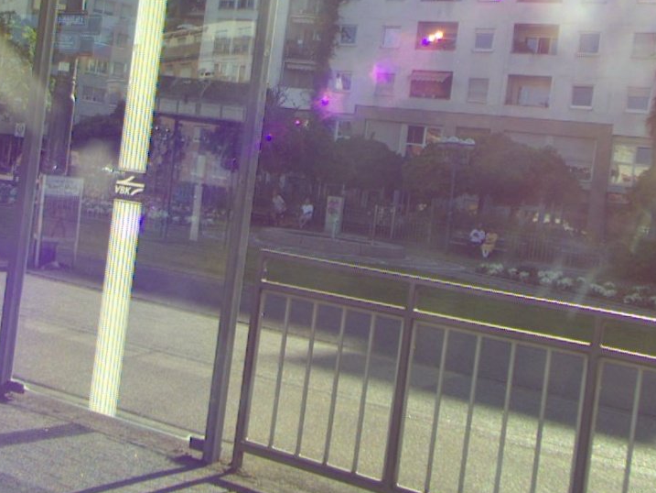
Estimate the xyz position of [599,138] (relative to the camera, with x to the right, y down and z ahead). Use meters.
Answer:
(14.32, -5.61, 50.73)

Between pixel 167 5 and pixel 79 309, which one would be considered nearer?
pixel 167 5

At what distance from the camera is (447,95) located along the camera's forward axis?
177 feet

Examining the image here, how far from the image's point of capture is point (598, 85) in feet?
166

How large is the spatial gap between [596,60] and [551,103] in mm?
3102

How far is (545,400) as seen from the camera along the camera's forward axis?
848 centimetres

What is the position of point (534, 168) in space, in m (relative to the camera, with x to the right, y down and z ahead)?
(8.36, -3.17, 38.64)

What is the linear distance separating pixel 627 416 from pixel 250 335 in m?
3.55

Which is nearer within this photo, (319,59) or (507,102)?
(507,102)

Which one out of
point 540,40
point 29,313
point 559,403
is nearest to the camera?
point 29,313

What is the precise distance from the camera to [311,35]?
195ft

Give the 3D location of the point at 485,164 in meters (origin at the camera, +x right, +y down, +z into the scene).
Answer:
(6.24, -3.22, 37.70)

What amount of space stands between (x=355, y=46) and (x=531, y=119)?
11413 millimetres

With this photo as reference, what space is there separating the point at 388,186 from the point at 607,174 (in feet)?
38.9

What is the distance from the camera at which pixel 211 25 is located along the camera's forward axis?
58965 mm

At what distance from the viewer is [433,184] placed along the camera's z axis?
33673mm

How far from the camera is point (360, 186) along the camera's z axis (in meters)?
49.9

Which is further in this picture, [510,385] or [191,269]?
[191,269]

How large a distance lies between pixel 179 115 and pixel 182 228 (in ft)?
40.2

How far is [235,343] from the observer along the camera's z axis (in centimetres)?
860

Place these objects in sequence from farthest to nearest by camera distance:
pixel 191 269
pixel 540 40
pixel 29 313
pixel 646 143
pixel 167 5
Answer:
pixel 540 40
pixel 646 143
pixel 191 269
pixel 29 313
pixel 167 5

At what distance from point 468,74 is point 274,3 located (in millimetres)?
50696

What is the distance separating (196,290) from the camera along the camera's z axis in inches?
480
